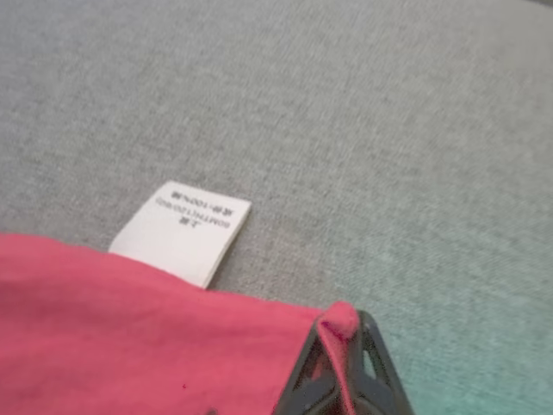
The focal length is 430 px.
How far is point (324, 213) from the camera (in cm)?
13.1
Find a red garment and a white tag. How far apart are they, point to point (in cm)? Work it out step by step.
Red garment: at (30, 387), depth ≈ 9.3 cm
White tag: at (180, 232), depth ≈ 12.3 cm
Gap across the image ≈ 4.3 cm
Depth gap = 12.3 − 9.3 = 3.0 cm
Straight-line distance = √(gap across the image² + depth gap²) = √(4.3² + 3.0²) = 5.2 cm
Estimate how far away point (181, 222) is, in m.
0.125
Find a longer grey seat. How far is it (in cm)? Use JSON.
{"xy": [525, 181], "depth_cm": 14.6}
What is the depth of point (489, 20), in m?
0.197
